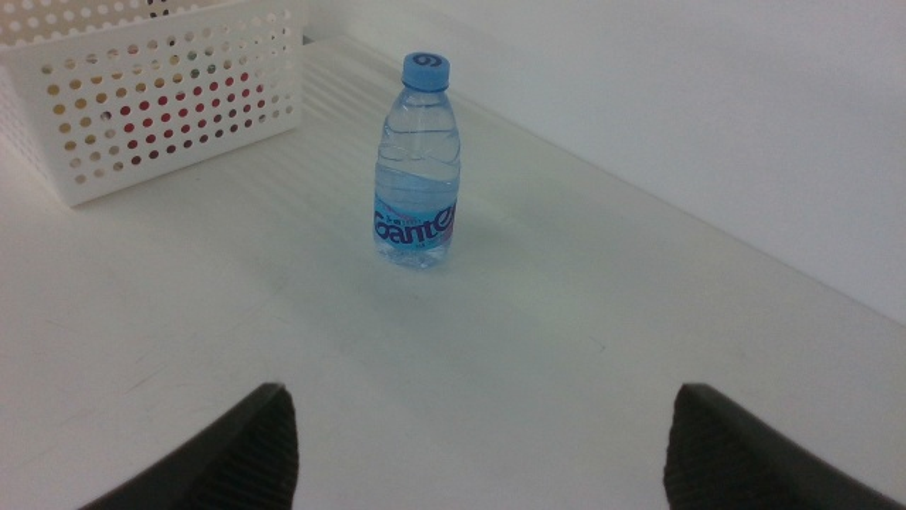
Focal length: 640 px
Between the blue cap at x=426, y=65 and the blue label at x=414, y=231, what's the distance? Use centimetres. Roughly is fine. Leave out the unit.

13

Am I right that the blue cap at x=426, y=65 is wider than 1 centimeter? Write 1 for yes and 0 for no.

1

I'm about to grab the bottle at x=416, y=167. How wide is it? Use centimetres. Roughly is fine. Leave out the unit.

6

